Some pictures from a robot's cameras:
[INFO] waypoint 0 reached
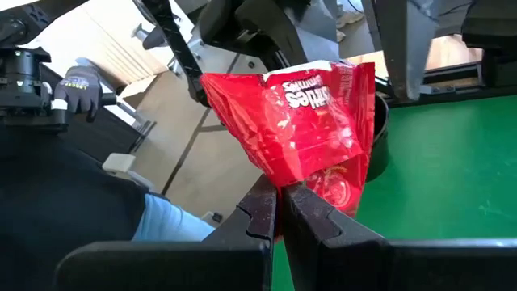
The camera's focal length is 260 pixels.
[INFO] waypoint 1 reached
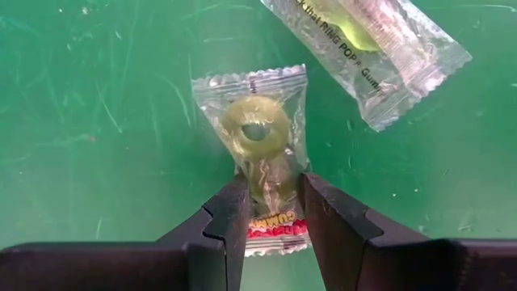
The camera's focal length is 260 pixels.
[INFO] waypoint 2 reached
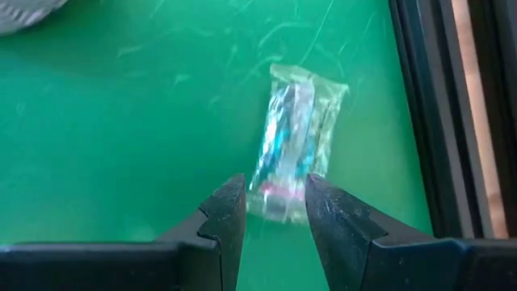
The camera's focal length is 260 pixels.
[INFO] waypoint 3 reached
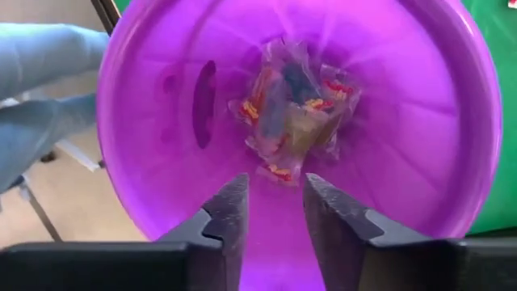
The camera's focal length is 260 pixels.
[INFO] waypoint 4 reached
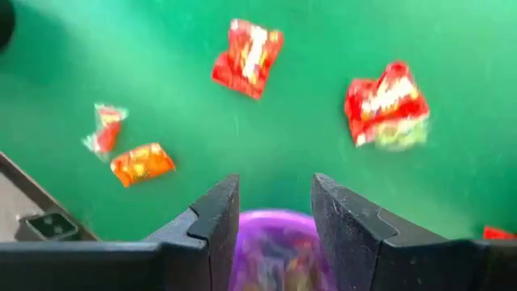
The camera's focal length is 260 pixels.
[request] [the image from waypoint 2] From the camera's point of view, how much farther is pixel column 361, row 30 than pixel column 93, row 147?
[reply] ~0.02 m
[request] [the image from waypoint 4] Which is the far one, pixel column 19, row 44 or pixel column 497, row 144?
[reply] Pixel column 19, row 44
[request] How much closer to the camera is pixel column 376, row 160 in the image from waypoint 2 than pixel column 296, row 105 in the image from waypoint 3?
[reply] 0.07 m
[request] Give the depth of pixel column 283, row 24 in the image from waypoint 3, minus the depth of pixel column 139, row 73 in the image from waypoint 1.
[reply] 0.07 m
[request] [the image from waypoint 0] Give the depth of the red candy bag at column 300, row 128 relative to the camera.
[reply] ~0.10 m
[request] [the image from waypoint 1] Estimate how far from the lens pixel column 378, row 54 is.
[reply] ~0.10 m
